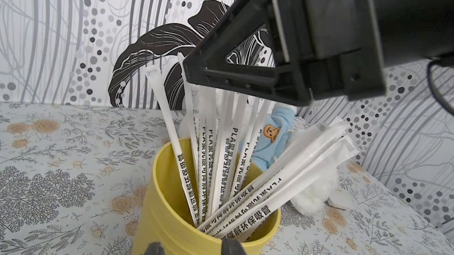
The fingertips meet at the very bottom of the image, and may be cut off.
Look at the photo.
How far is the cup laterally from where the fingertips are? From here, 0.7 in to the left.
How far ahead of your fingertips is the cup, counting only the way the gripper faces? The cup: 2.4 in.
